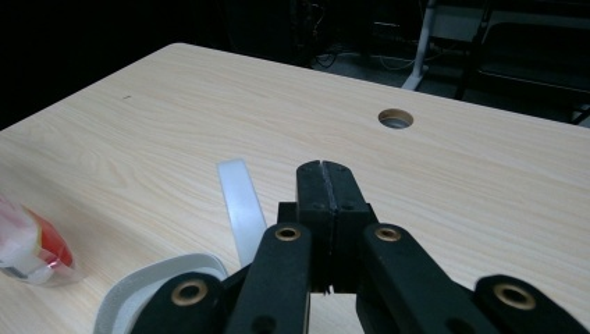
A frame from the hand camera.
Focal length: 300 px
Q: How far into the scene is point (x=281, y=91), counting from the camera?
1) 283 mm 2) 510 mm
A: 2
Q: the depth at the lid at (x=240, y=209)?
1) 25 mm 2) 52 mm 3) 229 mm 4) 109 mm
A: 4
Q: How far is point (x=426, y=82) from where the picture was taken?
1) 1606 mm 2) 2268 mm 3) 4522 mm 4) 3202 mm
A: 1
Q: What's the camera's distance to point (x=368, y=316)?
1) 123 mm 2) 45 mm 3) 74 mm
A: 3
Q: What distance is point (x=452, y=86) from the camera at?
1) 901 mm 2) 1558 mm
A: 2
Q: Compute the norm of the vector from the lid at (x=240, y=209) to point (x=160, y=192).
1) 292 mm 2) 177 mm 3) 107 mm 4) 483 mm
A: 1
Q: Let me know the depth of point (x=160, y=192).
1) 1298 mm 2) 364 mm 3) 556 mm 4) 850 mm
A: 2
